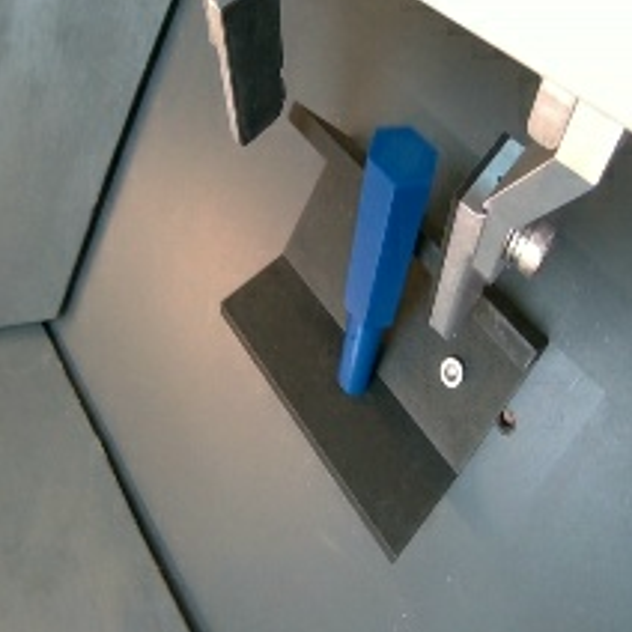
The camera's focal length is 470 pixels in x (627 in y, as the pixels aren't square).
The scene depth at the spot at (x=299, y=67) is 0.250m.
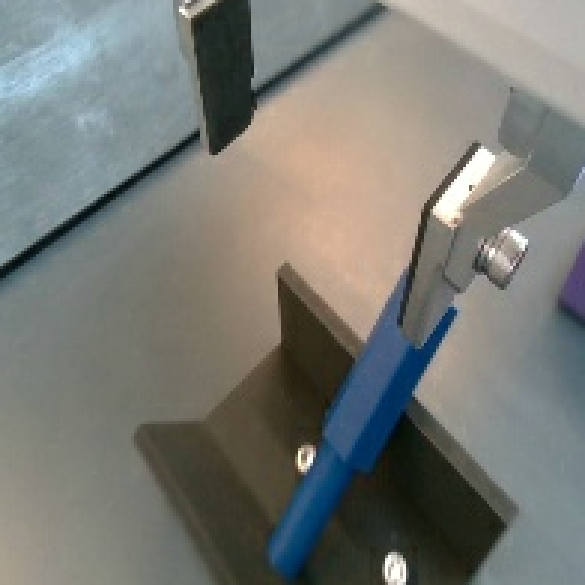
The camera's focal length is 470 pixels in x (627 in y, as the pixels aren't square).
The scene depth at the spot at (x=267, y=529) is 0.194m.
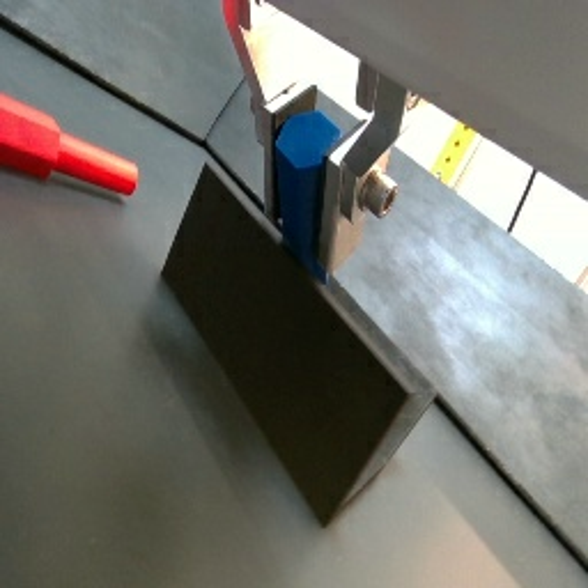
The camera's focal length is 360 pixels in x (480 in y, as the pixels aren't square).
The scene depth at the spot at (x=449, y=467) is 0.240m.
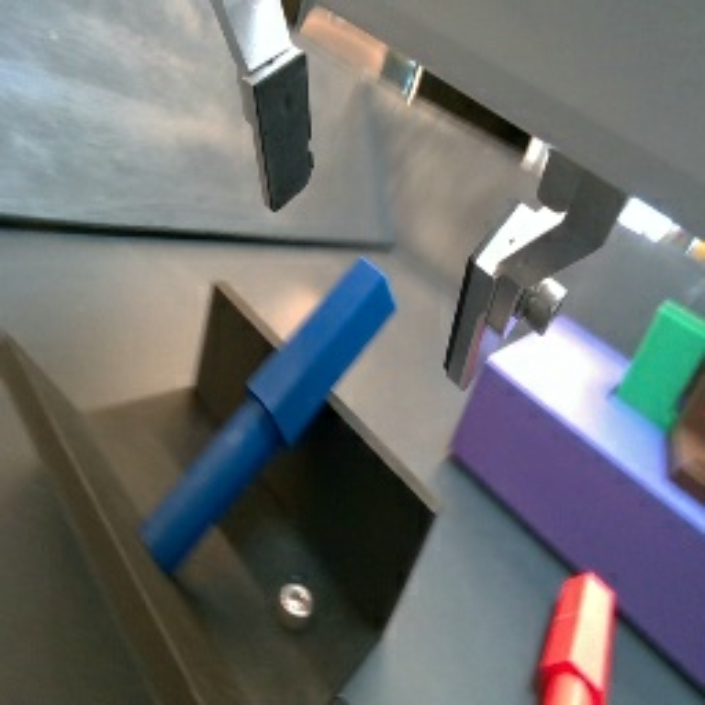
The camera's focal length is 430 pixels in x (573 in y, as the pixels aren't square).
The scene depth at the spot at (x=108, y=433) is 0.164m.
